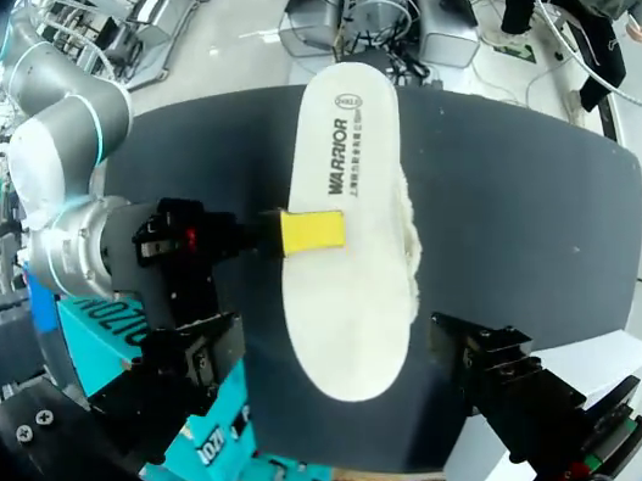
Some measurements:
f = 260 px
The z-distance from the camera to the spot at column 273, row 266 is 13.8 inches.
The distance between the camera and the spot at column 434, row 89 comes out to 11.2 inches.
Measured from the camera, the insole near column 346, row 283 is 6.4 inches away.
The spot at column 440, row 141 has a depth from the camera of 11.5 inches.
